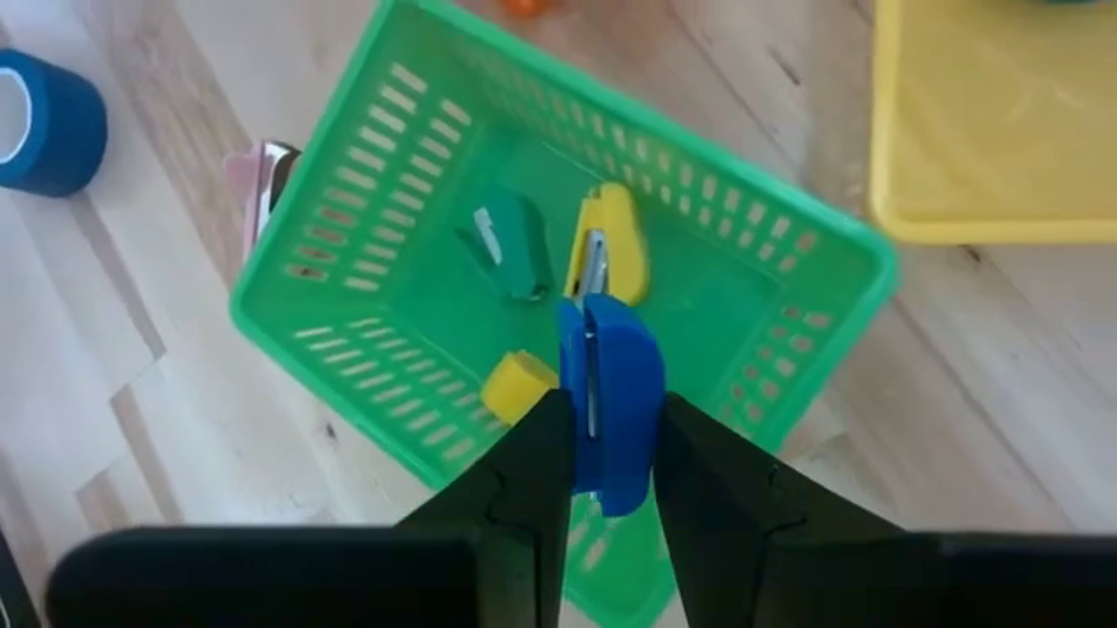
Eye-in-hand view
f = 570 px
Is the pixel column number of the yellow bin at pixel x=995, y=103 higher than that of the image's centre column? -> yes
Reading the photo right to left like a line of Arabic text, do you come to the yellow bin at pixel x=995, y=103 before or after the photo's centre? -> before
